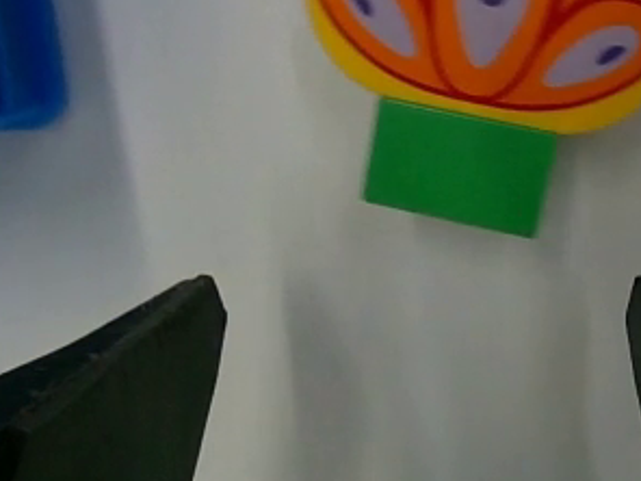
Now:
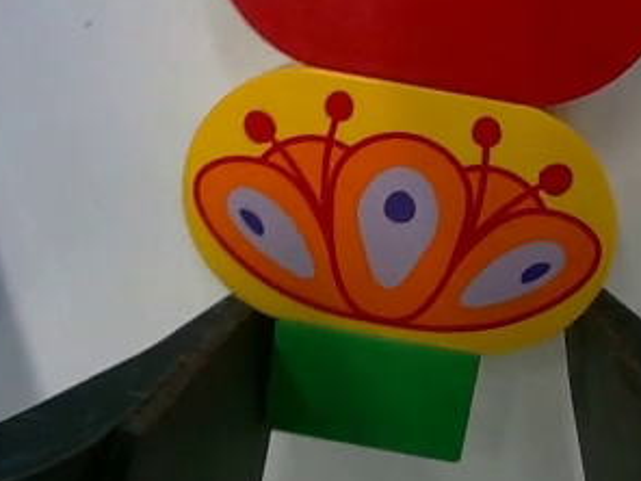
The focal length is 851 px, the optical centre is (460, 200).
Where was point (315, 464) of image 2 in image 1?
[362, 260]
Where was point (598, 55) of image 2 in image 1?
out of view
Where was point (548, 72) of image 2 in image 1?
out of view
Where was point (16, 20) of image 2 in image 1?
out of view
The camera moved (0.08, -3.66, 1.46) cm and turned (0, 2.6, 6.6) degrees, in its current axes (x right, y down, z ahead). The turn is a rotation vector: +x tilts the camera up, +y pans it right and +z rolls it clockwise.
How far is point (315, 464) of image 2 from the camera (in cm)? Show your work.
Same point in image 1: (362, 260)
Lens distortion: small
Corrected for the turn = (362, 260) rotated by (0, -2.6, -6.6) degrees = (330, 274)
Disparity in y = 274 - 464 = -190 px
Pixels from centre = 274 - 200 = 74 px
Depth = (focal length * move down - pixels from centre * move ahead) / disparity = (851 * (-3.66) - 74 * 1.46) / (-190) = (-3114.66 - 108.04) / (-190) = -3222.7 / (-190) = 17.0 cm
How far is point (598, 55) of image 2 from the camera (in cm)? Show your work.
Same point in image 1: out of view, so can't triangulate
Depth by eye ~ 11.4 cm
